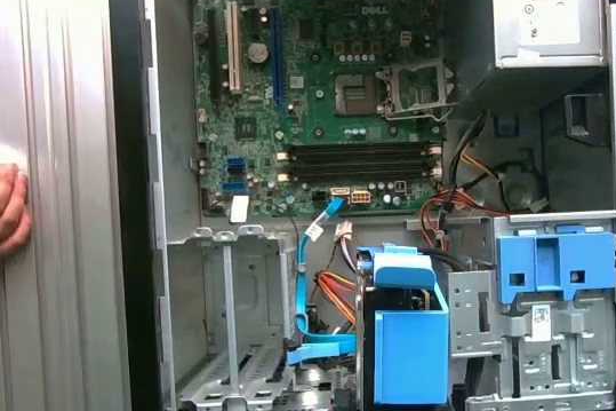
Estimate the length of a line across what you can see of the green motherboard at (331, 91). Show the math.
Actual span ≈ 25.1 cm
Endpoints: (195, 94), (450, 89)
Span in pixels = √((450 − 195)² + (94 − 89)²) = 255 px
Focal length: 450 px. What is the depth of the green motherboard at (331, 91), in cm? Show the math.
Distance from the camera = focal length × actual span ÷ span in pixels = 450 × 25.1 ÷ 255 = 44.3 cm
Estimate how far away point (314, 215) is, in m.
0.461
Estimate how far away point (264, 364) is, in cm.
39.7
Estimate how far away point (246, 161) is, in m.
0.449
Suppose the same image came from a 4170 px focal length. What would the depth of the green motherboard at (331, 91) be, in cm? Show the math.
Distance from the camera = focal length × actual span ÷ span in pixels = 4170 × 25.1 ÷ 255 = 410.5 cm
